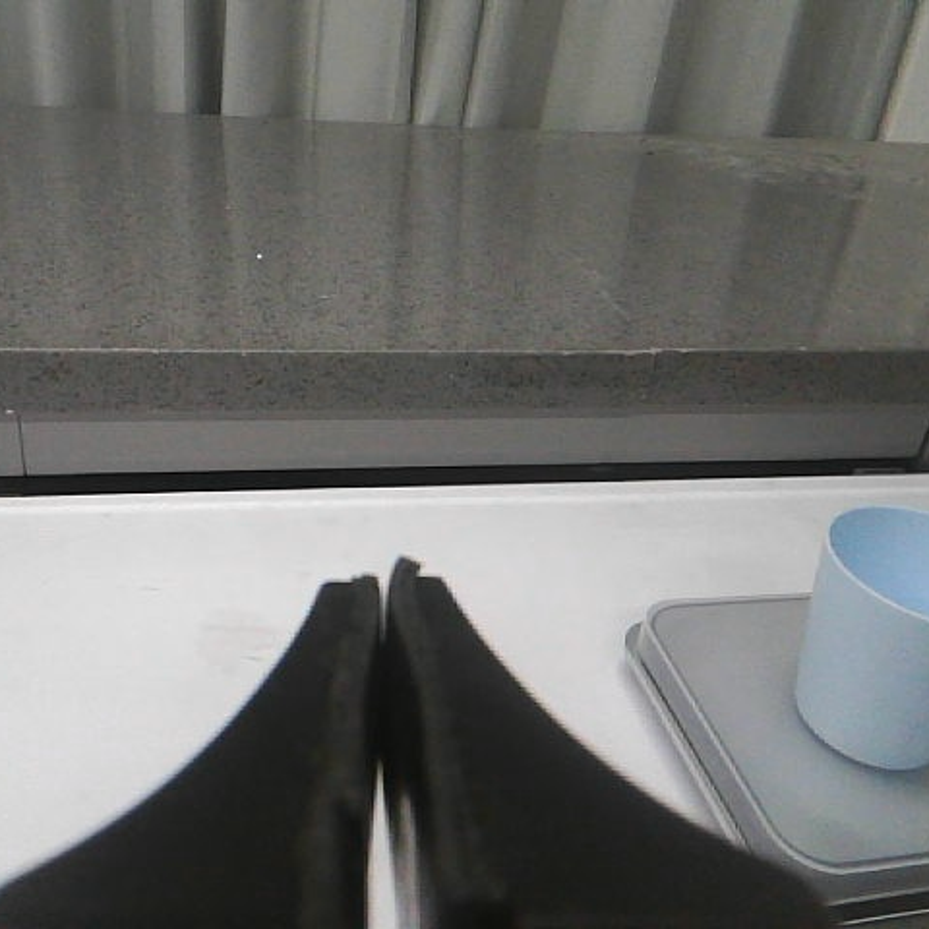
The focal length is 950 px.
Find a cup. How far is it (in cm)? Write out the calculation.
Pixel: (897, 668)
Endpoints: (880, 767), (927, 514)
Apparent size = sqrt((927 - 880)**2 + (767 - 514)**2) = 257 px
True size ~ 10.1 cm
Distance = focal length * true size / apparent size = 950 * 10.1 / 257 = 37.3 cm
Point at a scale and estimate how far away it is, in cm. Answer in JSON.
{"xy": [897, 846], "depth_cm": 34.5}
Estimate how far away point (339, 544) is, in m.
0.541
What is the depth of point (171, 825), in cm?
6.7
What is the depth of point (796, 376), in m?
0.596
